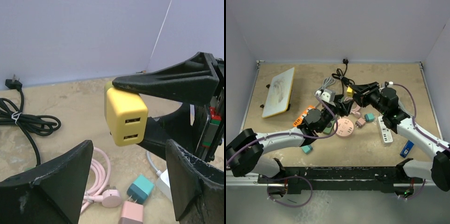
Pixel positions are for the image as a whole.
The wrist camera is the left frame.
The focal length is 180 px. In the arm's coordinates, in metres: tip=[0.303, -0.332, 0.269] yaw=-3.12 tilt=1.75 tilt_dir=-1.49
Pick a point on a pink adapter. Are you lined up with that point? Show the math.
Pink adapter: at (132, 215)
Going straight down, the gripper lands at: (128, 143)
Gap right in the picture: about 0.063 m
Gap up in the picture: about 0.047 m, ignoring height (the point only appears below the landing spot because of the viewpoint)
Picture right, in the arm's axes = (cos(yaw), sin(yaw)) = (cos(-3.12), sin(-3.12)) = (-1.000, -0.022)
Picture up, in the arm's axes = (-sin(yaw), cos(yaw)) = (0.022, -1.000)
Move = gap right * picture right + gap up * picture up = 0.063 * (-1.000, -0.022) + 0.047 * (0.022, -1.000) = (-0.062, -0.048) m
Goal = tip + move = (0.303, -0.332) + (-0.062, -0.048) = (0.241, -0.380) m
Length of the move = sqrt((-0.062)^2 + (-0.048)^2) = 0.078 m
Lined up (within 0.02 m)? 0.078 >= 0.02, so no
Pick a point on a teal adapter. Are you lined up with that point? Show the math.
Teal adapter: at (140, 188)
Going straight down, the gripper lands at: (128, 143)
Gap right in the picture: about 0.077 m
Gap up in the picture: about 0.101 m, ignoring height (the point only appears below the landing spot because of the viewpoint)
Picture right, in the arm's axes = (cos(yaw), sin(yaw)) = (cos(-3.12), sin(-3.12)) = (-1.000, -0.022)
Picture up, in the arm's axes = (-sin(yaw), cos(yaw)) = (0.022, -1.000)
Move = gap right * picture right + gap up * picture up = 0.077 * (-1.000, -0.022) + 0.101 * (0.022, -1.000) = (-0.075, -0.103) m
Goal = tip + move = (0.303, -0.332) + (-0.075, -0.103) = (0.228, -0.435) m
Length of the move = sqrt((-0.075)^2 + (-0.103)^2) = 0.127 m
Lined up (within 0.02 m)? 0.127 >= 0.02, so no
